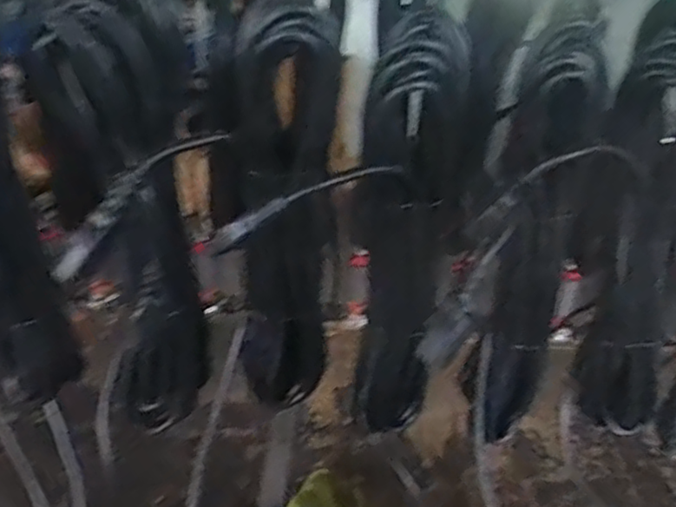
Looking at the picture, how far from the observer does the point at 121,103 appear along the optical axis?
45.8 centimetres

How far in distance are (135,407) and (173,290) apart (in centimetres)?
11.8

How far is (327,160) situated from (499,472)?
0.78 meters

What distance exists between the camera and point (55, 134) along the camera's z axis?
47.3cm

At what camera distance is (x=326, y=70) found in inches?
16.66

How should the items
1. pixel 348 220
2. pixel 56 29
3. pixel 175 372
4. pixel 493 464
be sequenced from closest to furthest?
pixel 56 29
pixel 348 220
pixel 175 372
pixel 493 464

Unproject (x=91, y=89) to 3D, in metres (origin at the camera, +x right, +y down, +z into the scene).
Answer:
(-0.161, -0.107, 0.451)

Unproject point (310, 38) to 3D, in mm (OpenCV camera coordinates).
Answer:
(-16, -129, 409)

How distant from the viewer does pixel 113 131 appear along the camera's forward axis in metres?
0.46

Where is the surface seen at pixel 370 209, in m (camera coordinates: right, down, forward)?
(0.024, -0.032, 0.492)

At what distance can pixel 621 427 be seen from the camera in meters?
0.60

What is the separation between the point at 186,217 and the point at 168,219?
15 mm

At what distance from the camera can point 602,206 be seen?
0.50 m

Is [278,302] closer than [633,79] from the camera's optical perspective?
No

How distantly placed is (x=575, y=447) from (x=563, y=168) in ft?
2.42

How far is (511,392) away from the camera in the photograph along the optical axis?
57.1 cm

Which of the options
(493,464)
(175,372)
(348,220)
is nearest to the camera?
(348,220)

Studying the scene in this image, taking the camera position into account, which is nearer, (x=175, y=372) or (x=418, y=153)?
(x=418, y=153)

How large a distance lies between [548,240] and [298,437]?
2.356 ft

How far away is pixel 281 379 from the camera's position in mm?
580

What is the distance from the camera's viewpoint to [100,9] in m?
0.43

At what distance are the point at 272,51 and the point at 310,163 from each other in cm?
8.0

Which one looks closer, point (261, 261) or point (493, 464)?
point (261, 261)
